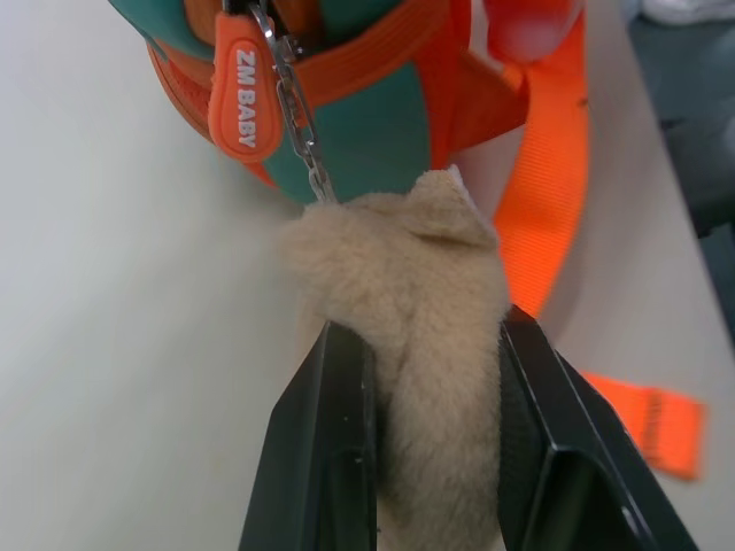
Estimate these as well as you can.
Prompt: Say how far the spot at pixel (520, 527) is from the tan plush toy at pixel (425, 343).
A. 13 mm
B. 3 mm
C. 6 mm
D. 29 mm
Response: D. 29 mm

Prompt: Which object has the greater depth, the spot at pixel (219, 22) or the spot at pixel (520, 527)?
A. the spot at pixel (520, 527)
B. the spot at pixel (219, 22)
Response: B. the spot at pixel (219, 22)

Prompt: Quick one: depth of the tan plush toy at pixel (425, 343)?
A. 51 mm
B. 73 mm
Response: B. 73 mm

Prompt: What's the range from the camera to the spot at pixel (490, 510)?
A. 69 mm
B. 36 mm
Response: A. 69 mm

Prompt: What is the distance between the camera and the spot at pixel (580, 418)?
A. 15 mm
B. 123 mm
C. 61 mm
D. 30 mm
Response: C. 61 mm

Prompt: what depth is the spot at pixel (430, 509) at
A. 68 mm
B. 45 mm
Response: A. 68 mm

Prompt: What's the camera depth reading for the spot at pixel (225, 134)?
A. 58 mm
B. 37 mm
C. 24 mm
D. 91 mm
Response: D. 91 mm

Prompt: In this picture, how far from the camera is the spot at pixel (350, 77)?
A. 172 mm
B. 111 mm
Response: B. 111 mm

